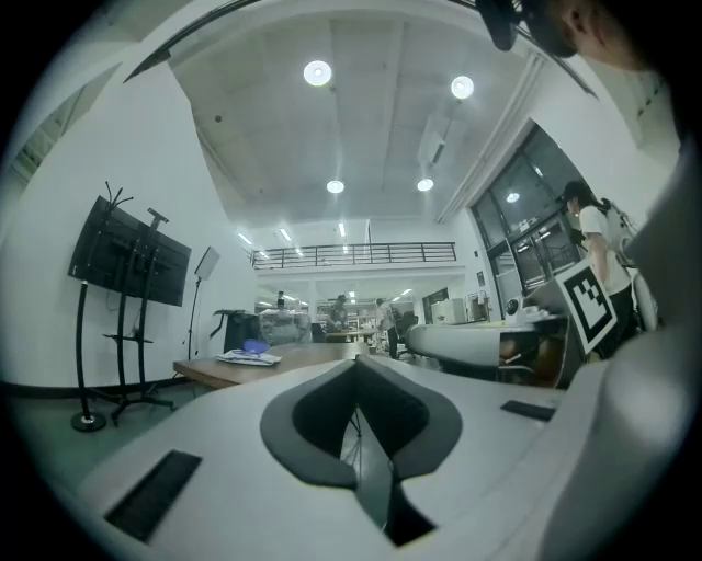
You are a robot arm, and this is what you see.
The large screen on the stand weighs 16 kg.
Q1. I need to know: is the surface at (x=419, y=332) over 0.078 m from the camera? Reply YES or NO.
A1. YES

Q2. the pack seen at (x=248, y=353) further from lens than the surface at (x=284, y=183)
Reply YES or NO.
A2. NO

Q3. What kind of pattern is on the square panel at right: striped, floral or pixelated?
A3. Pixelated

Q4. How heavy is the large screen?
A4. 16 kg

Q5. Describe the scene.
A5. A fisheye view shows a tall, white-walled indoor workspace with round ceiling lights and a railed upper level at the back. A dark gripper is in the foreground, with a brown table behind it and a large screen on a stand to the left. Several people are around the room, including one in a cap and white top on the right.

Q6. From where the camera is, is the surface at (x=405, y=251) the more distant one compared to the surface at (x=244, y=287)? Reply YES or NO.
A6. YES

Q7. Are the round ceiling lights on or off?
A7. The round ceiling lights are on.

